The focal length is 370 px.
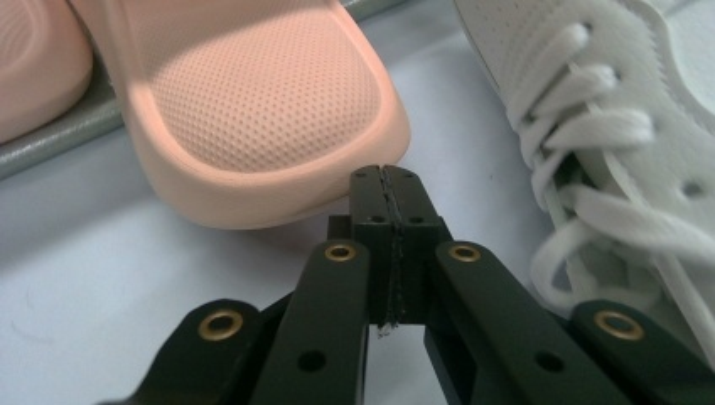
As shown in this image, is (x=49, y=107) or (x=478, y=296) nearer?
(x=478, y=296)

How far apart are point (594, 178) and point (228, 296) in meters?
0.118

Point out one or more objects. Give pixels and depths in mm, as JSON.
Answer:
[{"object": "pink perforated foam slipper", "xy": [260, 108], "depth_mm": 117}]

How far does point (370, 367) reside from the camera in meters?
0.118

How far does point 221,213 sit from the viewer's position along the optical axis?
0.110 metres

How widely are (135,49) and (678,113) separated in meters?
0.154

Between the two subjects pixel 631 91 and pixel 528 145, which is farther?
pixel 528 145

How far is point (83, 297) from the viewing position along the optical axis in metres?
0.120

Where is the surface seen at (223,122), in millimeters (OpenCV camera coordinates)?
(-40, -24, 110)

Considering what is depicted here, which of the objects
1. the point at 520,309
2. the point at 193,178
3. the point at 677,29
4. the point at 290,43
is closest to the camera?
the point at 520,309

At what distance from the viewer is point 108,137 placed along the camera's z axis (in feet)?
0.497

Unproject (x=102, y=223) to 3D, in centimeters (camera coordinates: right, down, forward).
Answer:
(-9.4, 0.8, 13.3)

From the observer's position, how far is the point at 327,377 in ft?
0.157

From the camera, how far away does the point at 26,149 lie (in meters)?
0.136

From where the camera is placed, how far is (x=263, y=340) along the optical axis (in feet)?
0.201

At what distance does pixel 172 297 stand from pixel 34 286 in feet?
0.148

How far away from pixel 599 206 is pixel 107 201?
0.161 metres

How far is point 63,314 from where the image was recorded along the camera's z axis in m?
0.117
